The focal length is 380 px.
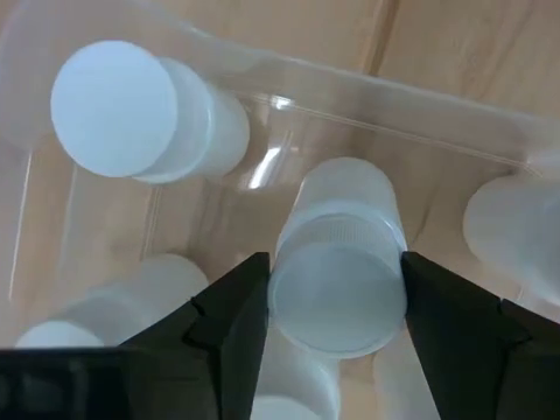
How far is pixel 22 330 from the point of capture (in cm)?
20.2

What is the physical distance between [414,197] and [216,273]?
0.099 metres

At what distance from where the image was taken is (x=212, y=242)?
182 millimetres

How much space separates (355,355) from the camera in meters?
0.100

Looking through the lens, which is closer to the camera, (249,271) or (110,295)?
(249,271)

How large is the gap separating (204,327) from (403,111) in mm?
134

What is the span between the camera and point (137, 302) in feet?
0.427

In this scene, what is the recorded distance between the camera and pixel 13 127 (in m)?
0.189

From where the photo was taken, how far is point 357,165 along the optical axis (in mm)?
147

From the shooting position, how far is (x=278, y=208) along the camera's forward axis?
0.576ft

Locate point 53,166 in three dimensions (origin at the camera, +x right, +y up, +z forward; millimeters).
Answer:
(-108, 21, 189)

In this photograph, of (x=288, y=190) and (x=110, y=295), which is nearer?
(x=110, y=295)

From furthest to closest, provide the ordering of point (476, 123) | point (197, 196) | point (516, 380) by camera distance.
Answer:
point (197, 196), point (476, 123), point (516, 380)

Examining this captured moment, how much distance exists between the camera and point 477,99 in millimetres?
158

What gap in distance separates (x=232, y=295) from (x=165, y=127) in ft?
0.164

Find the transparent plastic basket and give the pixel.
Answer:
(287,98)

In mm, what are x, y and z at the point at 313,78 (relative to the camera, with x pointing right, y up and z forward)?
(15, 58, 167)

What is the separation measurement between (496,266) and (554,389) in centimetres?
10.3
